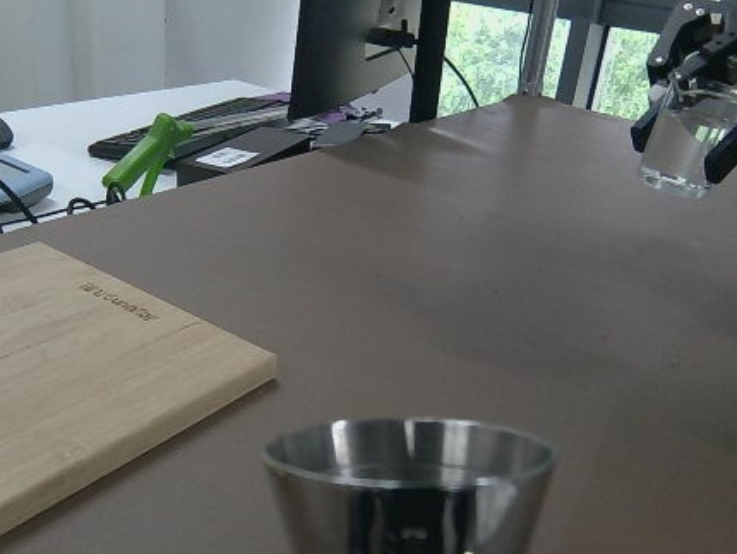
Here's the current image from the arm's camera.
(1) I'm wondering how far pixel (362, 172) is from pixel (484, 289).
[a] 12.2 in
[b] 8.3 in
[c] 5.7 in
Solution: [a]
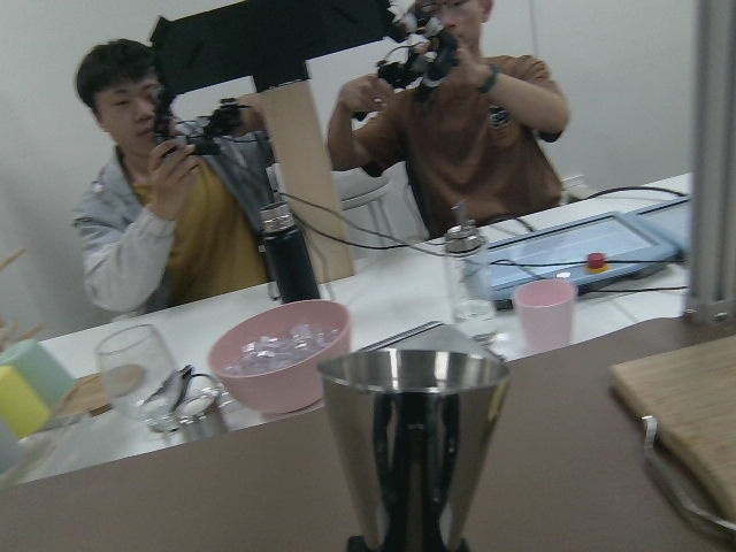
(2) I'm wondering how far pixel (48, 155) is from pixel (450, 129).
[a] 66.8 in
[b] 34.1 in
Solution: [a]
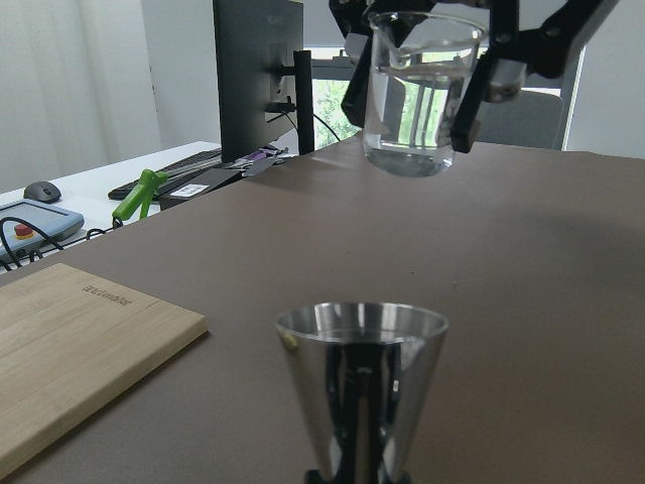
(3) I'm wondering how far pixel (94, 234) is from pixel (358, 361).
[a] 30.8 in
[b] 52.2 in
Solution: [a]
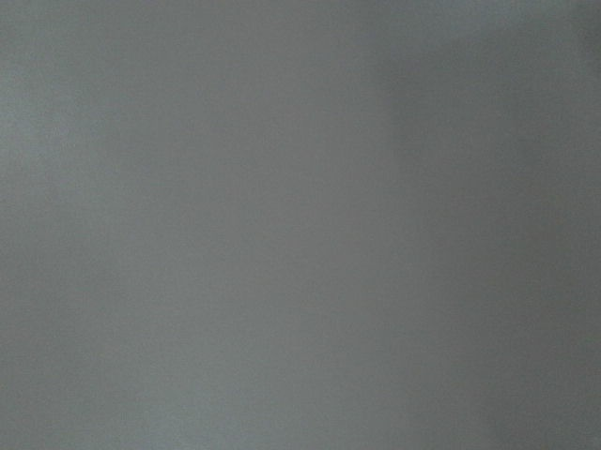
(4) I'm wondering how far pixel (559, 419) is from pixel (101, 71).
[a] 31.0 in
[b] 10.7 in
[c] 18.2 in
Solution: [c]
